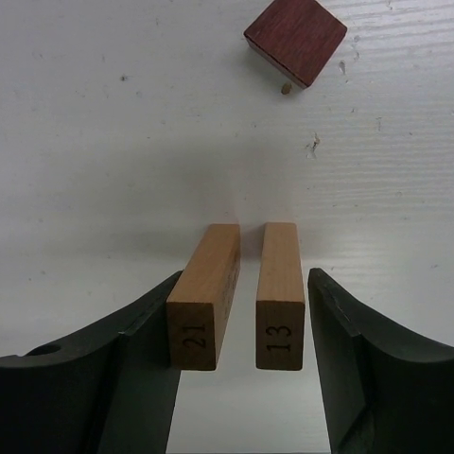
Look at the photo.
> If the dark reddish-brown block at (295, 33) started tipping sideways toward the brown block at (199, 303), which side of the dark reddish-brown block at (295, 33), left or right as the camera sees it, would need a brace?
left
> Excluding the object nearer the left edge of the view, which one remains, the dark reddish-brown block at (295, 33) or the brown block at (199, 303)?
the dark reddish-brown block
